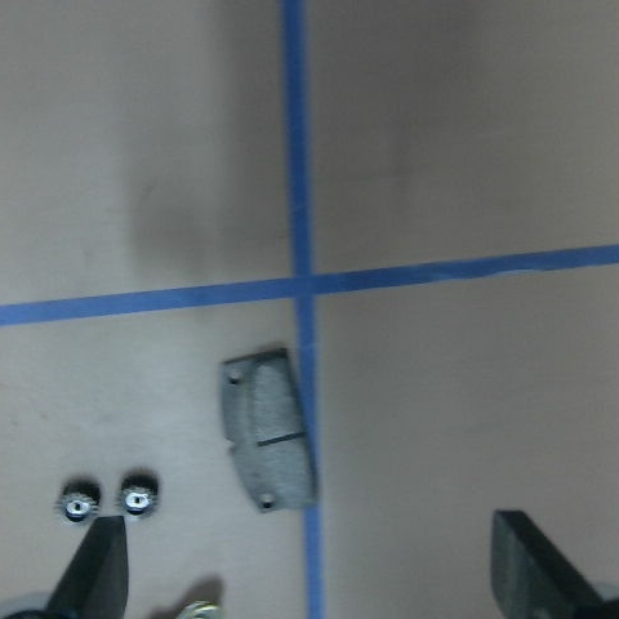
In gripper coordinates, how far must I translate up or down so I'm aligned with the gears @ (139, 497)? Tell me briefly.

Shift 2.3 inches down.

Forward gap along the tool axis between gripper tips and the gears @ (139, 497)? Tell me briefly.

Roughly 5.8 inches.

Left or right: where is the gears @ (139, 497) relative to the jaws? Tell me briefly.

left

